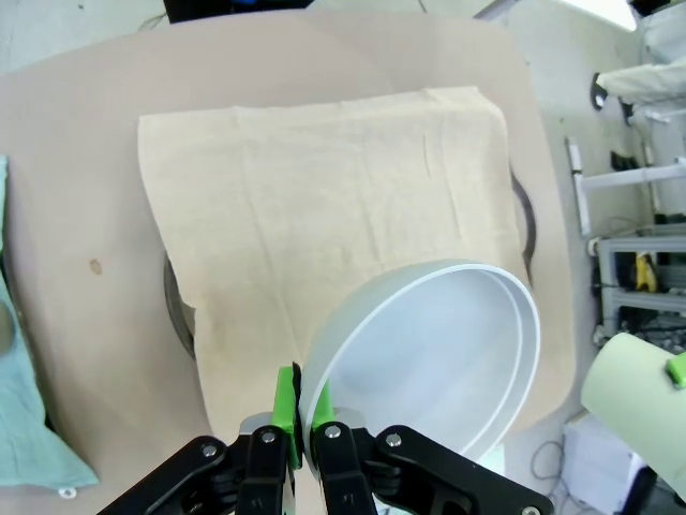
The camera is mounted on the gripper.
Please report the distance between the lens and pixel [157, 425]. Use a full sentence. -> From where the picture was taken, pixel [157, 425] is about 35.0 centimetres away.
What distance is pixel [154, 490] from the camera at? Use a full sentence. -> In camera coordinates, pixel [154, 490] has a depth of 8.2 centimetres.
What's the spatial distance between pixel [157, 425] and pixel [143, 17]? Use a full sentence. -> As the crow flies, pixel [157, 425] to pixel [143, 17] is 140.8 centimetres.
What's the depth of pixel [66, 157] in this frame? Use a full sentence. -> In this image, the depth of pixel [66, 157] is roughly 31.5 centimetres.
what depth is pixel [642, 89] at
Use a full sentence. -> Pixel [642, 89] has a depth from the camera of 150.5 centimetres.
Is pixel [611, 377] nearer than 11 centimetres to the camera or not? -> no
